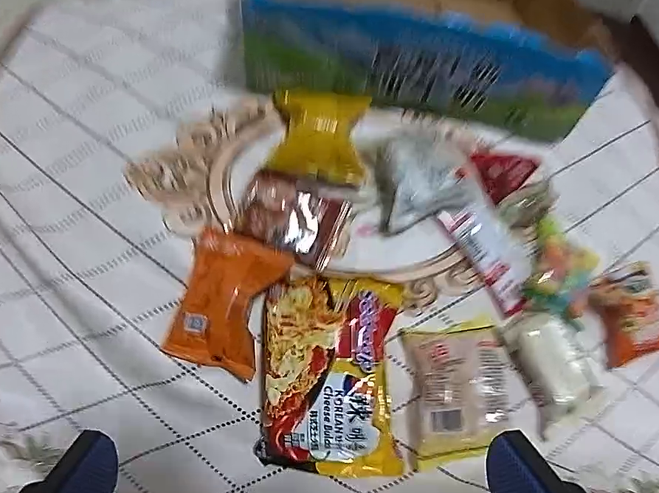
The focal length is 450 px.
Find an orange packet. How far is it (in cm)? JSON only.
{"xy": [223, 307], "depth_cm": 32.6}
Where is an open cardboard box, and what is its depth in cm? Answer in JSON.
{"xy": [415, 21], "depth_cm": 27.3}
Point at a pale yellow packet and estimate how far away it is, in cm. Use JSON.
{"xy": [459, 382], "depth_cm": 33.2}
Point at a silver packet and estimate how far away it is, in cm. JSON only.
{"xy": [415, 181], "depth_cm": 33.8}
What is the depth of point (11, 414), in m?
0.295
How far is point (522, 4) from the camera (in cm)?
38.2
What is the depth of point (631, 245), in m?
0.345
